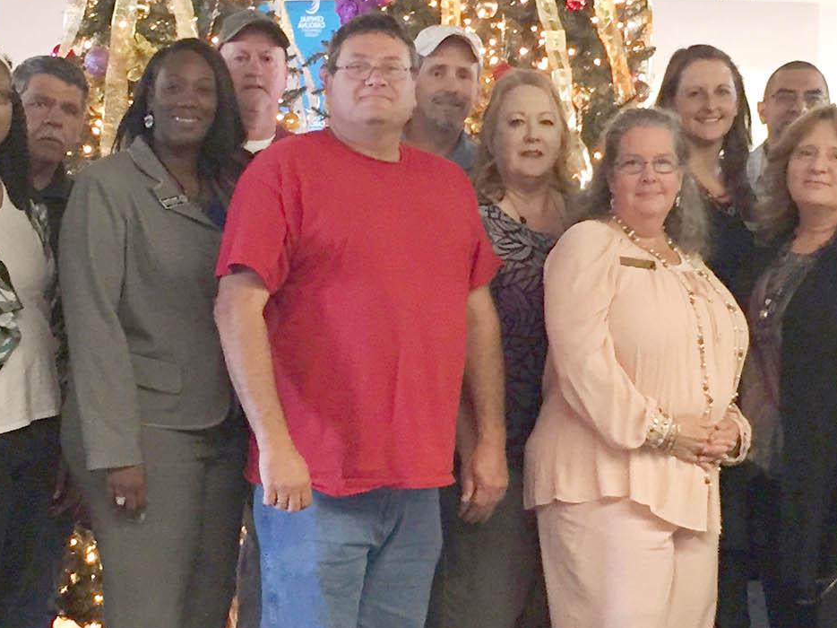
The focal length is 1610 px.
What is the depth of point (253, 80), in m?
3.826
